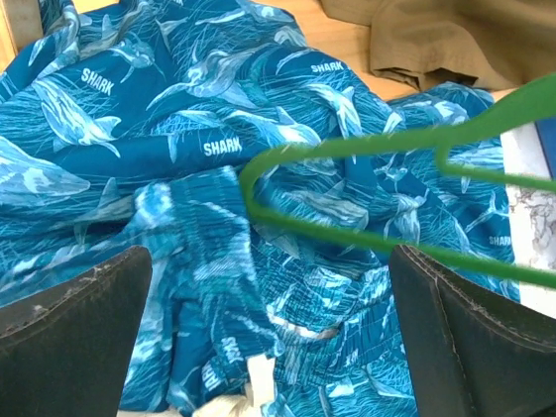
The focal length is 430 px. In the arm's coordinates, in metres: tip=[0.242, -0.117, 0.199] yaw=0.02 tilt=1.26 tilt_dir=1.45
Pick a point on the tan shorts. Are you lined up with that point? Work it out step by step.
Tan shorts: at (486, 23)
Where the gripper would land, going straight down: (196, 300)
Gap right in the picture ~ 0.267 m
Gap up in the picture ~ 0.289 m
Picture right, in the arm's axes = (cos(yaw), sin(yaw)) = (cos(0.02), sin(0.02)) = (1.000, 0.020)
Picture up, in the arm's axes = (-sin(yaw), cos(yaw)) = (-0.020, 1.000)
Move = gap right * picture right + gap up * picture up = 0.267 * (1.000, 0.020) + 0.289 * (-0.020, 1.000) = (0.261, 0.294) m
Target = tip + move = (0.242, -0.117) + (0.261, 0.294) = (0.503, 0.177) m
Distance to move = sqrt(0.261**2 + 0.294**2) = 0.393 m
Lined up (within 0.02 m)? 0.393 >= 0.02, so no
